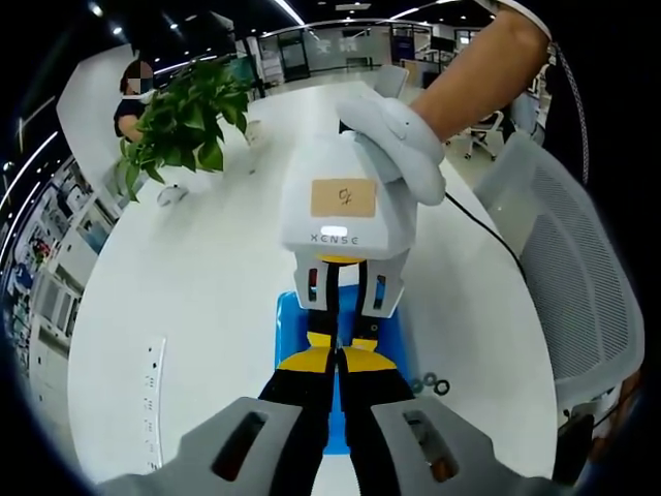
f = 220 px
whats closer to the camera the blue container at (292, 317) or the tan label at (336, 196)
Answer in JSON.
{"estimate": "tan label"}

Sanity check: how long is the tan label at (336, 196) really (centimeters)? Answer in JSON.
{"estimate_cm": 2.6}

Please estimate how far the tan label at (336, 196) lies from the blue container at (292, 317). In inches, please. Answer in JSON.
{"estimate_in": 7.4}

